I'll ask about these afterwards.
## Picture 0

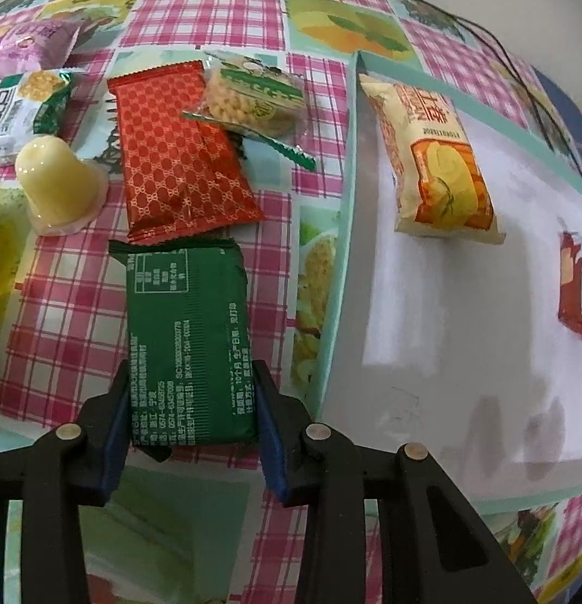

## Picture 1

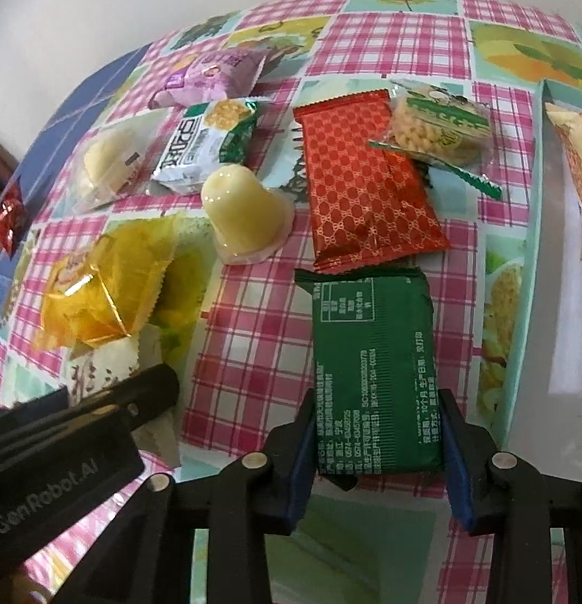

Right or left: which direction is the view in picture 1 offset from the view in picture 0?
Left.

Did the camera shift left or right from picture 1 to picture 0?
Right.

